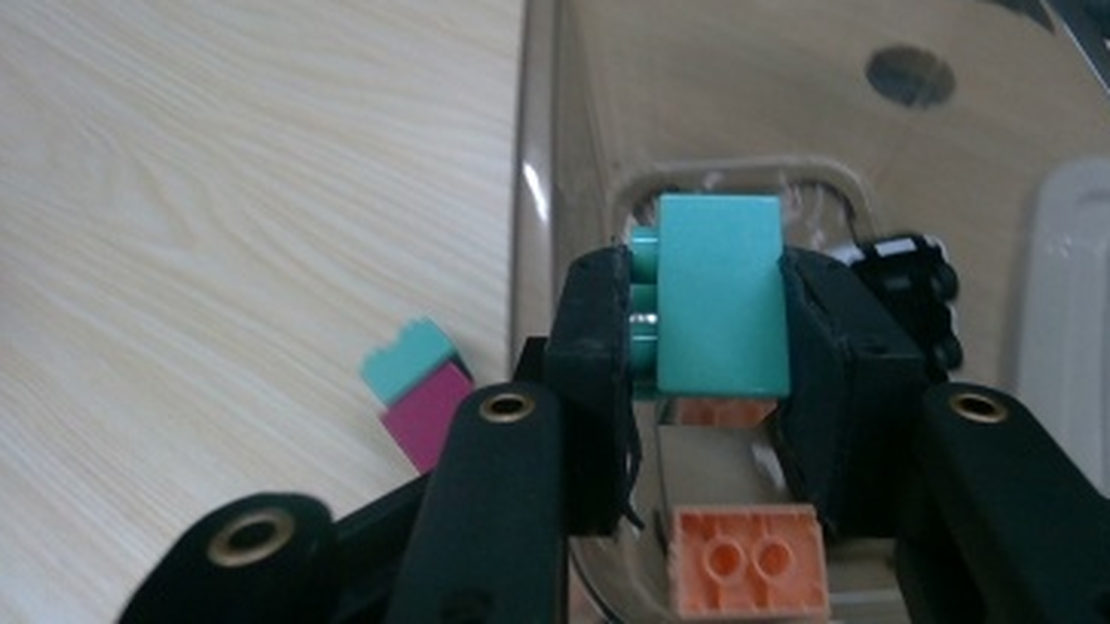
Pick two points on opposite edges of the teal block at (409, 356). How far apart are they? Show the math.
True size ≈ 3.1 cm
Edge pixels: (372, 386), (442, 331)
Size in the image = √((442 - 372)² + (386 - 331)²) = 89 px
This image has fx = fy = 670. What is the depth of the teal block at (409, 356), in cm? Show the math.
Depth = focal length · true size / size in the image = 670 · 3.1 / 89 = 23.3 cm
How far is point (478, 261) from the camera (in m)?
0.30
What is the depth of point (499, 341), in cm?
28.1
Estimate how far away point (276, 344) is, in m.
0.28
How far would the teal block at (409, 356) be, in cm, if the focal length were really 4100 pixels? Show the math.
Depth = focal length · true size / size in the image = 4100 · 3.1 / 89 = 142.8 cm
